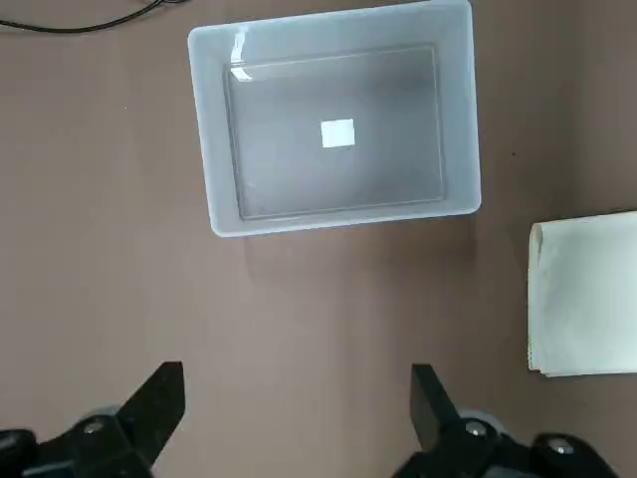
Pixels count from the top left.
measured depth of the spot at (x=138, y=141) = 55.5cm
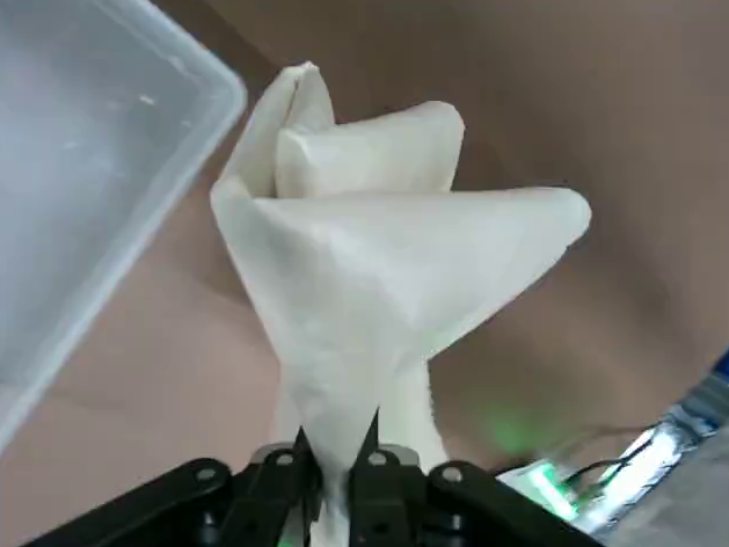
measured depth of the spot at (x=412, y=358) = 13.1cm
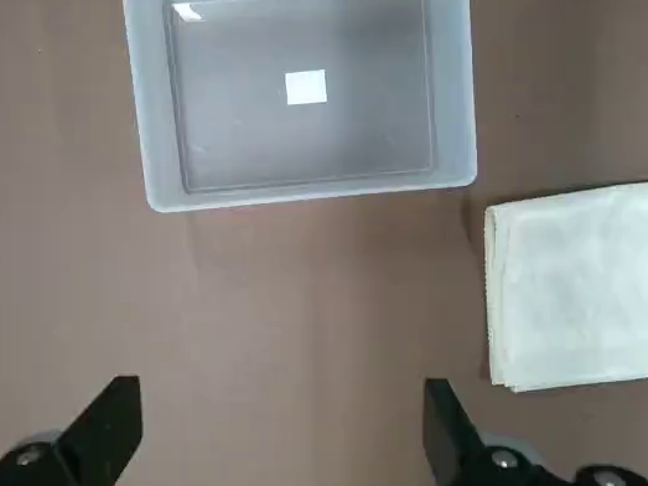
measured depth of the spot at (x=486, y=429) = 62.7cm
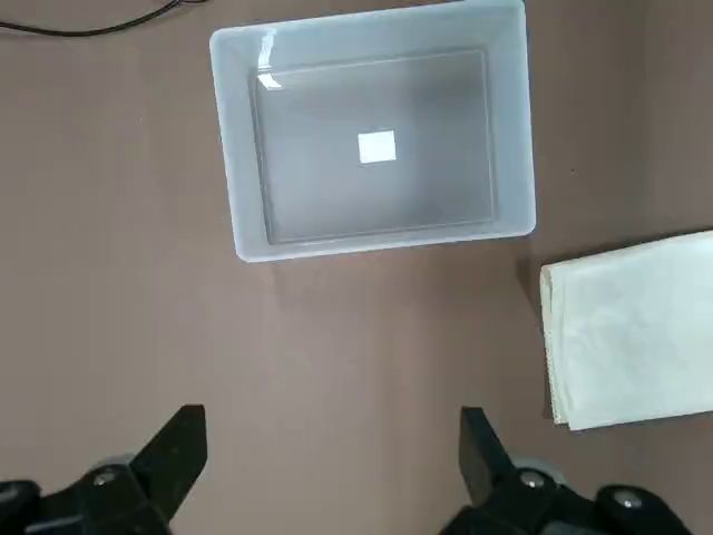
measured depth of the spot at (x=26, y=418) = 60.6cm
